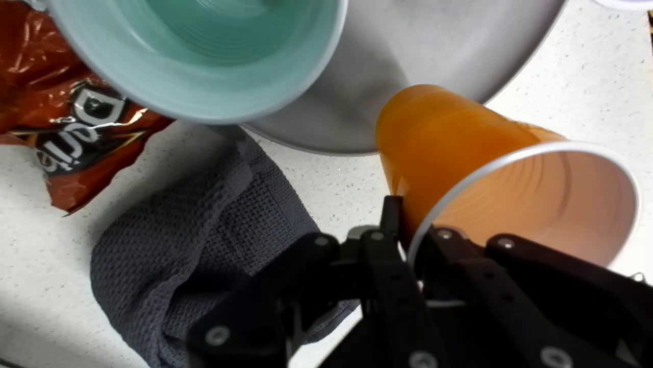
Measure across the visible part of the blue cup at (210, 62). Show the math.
Physical size: about 7.9 cm
Edge pixels: (85, 62), (327, 62)
Size in the image = 327 - 85 = 242 px
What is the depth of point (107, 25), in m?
0.134
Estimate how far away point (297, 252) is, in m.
0.118
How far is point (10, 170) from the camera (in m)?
0.263
